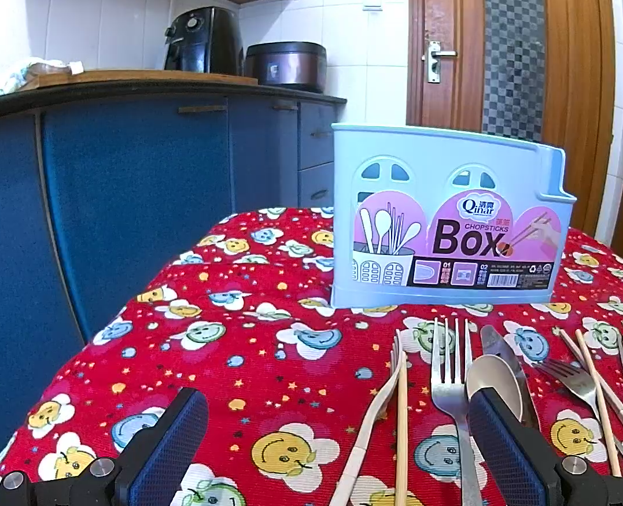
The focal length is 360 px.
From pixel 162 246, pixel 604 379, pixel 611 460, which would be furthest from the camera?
pixel 162 246

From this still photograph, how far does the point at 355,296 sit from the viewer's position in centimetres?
26.5

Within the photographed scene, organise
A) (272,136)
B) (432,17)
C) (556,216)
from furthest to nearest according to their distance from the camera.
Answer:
(432,17) > (272,136) > (556,216)

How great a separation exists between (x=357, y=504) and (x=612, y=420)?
0.152 meters

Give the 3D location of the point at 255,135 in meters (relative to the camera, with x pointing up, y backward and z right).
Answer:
(0.306, -0.891, -0.148)

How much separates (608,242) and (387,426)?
1512 millimetres

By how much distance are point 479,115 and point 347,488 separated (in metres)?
1.411

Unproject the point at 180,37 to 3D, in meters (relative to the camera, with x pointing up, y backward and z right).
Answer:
(0.642, -0.869, -0.395)

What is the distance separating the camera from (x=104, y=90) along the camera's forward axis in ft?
1.447

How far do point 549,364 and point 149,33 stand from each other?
4.567ft

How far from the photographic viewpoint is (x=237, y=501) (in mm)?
116

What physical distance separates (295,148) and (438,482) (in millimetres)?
1098

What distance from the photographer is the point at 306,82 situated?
1197 mm

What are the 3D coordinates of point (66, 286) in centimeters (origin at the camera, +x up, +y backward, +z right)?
(-3.9, -45.7, -37.9)

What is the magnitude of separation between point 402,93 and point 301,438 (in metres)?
1.427

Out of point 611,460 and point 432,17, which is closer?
point 611,460

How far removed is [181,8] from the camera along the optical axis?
1094mm

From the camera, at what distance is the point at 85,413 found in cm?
15.4

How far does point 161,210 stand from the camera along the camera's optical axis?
2.066 ft

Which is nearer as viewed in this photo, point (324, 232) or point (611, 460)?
point (611, 460)

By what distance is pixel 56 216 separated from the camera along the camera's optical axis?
42.1cm

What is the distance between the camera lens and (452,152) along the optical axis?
0.213 meters
